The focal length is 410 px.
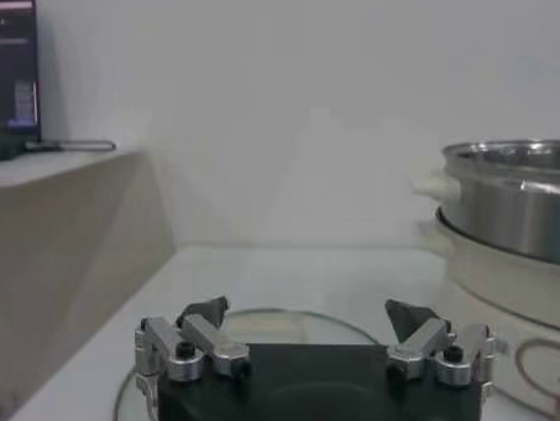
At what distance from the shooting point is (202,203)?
800mm

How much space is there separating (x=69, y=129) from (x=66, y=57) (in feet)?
0.44

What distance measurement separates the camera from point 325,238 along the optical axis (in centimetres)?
77.6

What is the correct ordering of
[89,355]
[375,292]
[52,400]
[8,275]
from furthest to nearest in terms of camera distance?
[8,275] > [375,292] > [89,355] > [52,400]

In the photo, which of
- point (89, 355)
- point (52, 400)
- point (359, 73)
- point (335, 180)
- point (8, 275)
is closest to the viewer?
point (52, 400)

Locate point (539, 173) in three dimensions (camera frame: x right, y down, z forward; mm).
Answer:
(213, -30, 324)

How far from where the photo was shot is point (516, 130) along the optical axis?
686 mm

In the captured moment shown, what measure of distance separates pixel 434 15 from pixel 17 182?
0.66 metres

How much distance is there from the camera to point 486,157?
49.7cm

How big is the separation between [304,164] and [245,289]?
10.26 inches

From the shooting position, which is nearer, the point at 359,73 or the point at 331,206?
the point at 359,73

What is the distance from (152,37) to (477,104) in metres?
0.59

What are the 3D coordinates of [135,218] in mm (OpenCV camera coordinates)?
(-290, 16, 827)

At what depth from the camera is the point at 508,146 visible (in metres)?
0.50

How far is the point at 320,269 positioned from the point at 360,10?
0.44 metres

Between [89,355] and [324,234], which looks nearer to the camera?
[89,355]

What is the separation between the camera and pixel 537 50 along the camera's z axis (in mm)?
654

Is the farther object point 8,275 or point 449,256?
point 8,275

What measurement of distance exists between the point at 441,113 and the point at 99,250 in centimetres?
72.2

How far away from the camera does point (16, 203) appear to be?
33.53 inches

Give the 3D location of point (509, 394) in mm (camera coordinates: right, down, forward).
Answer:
(217, 173, 375)

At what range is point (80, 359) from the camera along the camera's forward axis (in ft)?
1.56

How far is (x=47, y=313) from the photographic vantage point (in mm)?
910
